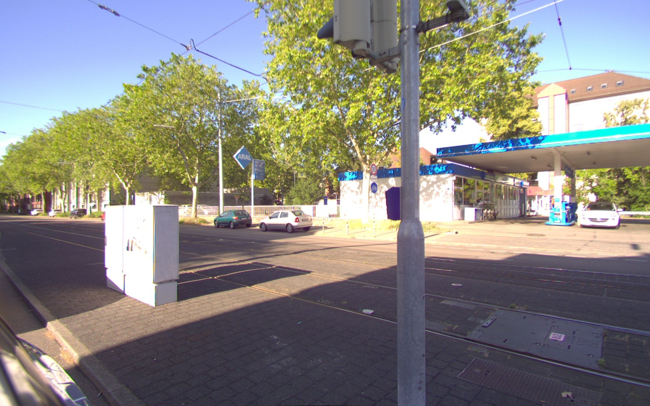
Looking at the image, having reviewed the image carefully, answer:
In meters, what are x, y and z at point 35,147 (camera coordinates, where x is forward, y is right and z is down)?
(59.98, -50.45, -9.42)

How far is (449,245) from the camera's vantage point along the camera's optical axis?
1439 cm

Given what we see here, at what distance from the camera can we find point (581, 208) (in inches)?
788

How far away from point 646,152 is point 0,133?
39173 mm

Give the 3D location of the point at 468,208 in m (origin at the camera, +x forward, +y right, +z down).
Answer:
(23.64, 10.38, 0.44)

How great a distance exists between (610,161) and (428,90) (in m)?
32.1

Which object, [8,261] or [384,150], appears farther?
[384,150]

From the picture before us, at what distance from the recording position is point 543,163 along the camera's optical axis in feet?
88.9

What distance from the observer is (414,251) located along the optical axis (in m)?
10.5

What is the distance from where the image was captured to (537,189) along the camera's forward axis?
4823 cm

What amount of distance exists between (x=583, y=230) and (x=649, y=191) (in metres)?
27.9

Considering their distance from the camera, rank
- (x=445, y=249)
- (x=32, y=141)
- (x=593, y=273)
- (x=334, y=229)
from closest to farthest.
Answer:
(x=593, y=273)
(x=445, y=249)
(x=334, y=229)
(x=32, y=141)

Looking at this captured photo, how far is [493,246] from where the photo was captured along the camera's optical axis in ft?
44.4

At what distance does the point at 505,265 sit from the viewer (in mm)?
7702

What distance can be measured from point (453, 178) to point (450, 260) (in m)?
15.6

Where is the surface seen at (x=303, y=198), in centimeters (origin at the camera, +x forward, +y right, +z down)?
(3270, -161, -31)

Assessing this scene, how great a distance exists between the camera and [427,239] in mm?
16055

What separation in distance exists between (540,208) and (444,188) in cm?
3436

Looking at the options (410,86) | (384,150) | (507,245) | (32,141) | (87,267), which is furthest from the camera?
(32,141)

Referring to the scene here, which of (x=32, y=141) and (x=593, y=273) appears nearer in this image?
(x=593, y=273)

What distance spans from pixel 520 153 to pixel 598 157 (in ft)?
23.1

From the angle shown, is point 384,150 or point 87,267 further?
point 384,150

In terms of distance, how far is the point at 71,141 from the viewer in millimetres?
41898
